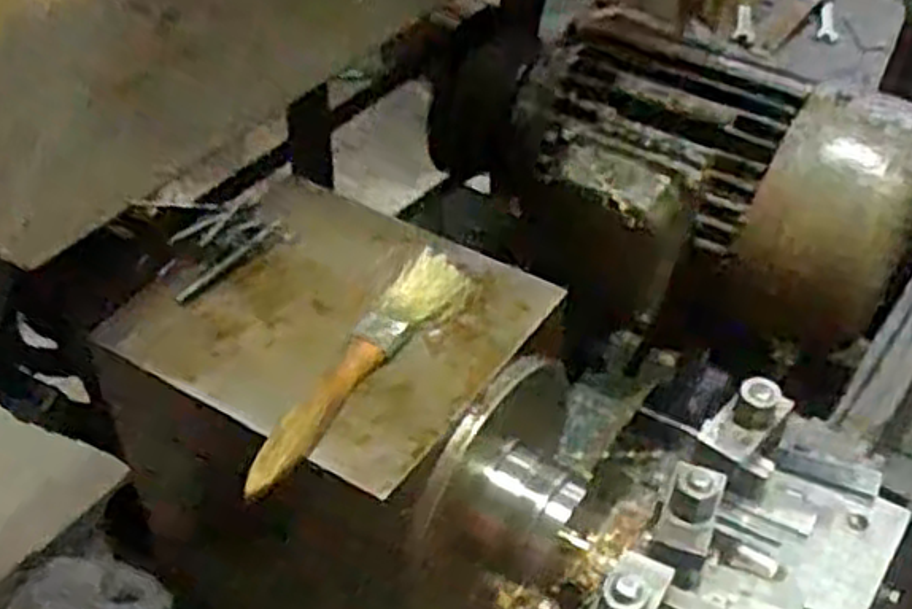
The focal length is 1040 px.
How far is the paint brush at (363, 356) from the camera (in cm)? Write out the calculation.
Edge pixels: (242, 487), (466, 271)
Physical size parallel to the image plane ≈ 13.6 cm
Apparent size = sqrt((466 - 242)^2 + (487 - 271)^2) = 311 px
Distance from the camera = focal length * physical size / apparent size = 1040 * 13.6 / 311 = 45.5 cm
